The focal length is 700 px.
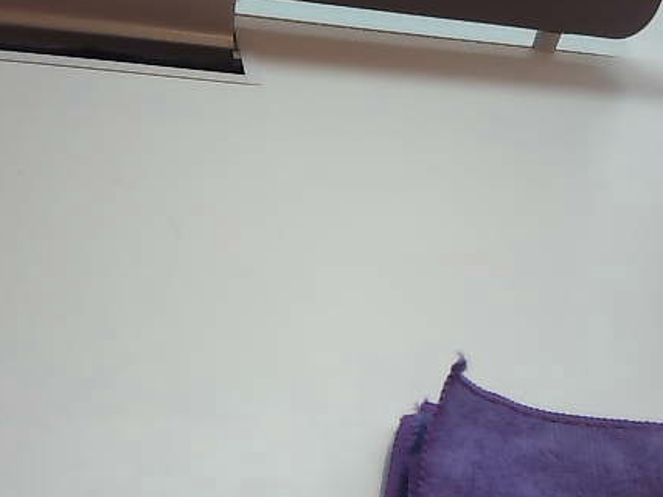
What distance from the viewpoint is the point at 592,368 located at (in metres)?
0.321

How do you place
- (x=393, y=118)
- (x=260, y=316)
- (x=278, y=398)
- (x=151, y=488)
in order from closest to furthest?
(x=151, y=488) < (x=278, y=398) < (x=260, y=316) < (x=393, y=118)

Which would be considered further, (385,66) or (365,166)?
(385,66)

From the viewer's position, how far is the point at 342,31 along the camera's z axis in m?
0.664

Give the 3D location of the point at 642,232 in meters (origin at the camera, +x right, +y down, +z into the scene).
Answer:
(0.192, -0.010, 0.441)

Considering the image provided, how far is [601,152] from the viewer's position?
53.2cm

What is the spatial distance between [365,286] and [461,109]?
10.26 inches

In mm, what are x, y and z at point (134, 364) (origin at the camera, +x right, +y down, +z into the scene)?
(-77, 45, 274)

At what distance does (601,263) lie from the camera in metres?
0.402

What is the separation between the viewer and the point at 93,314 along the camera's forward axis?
29.4 cm

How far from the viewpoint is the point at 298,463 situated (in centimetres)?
24.8

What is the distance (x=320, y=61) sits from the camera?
592mm

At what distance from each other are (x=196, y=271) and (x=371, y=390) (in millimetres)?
104

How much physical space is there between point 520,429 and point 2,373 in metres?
0.193

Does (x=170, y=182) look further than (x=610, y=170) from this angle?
No

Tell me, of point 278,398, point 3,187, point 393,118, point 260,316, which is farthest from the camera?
point 393,118

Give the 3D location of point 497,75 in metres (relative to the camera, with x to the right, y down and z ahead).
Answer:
(0.147, -0.153, 0.638)

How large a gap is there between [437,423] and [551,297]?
0.148 meters

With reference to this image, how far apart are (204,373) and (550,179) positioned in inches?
11.82

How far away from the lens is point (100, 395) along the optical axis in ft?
0.848

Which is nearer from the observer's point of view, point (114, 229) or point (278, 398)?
point (278, 398)

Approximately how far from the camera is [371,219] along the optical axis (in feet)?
1.305

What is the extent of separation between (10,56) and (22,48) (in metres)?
0.019
